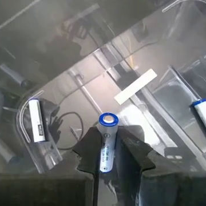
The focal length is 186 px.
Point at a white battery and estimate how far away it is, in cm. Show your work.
Location: (106, 150)
Opposite edges: (108, 112), (108, 171)
Size in pixels = 171 − 112 = 59 px
Actual size ≈ 3.5 cm
Depth = focal length × actual size ÷ size in pixels = 186 × 3.5 ÷ 59 = 11.0 cm
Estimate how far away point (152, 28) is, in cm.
19.5
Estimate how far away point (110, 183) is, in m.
0.170
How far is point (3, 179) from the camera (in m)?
0.035
